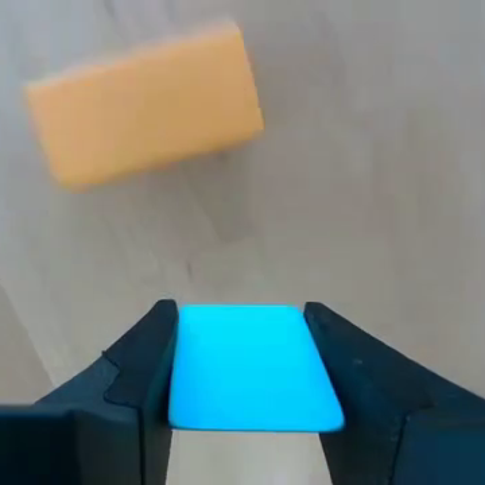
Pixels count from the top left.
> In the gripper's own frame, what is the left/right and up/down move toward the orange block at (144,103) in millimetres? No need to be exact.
Left by 27mm and up by 52mm.
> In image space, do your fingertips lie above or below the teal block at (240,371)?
Above.
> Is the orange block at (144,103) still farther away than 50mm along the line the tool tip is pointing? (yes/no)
No.
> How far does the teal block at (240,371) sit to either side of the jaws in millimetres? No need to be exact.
Left by 3mm.
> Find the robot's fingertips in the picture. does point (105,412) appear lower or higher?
Lower.
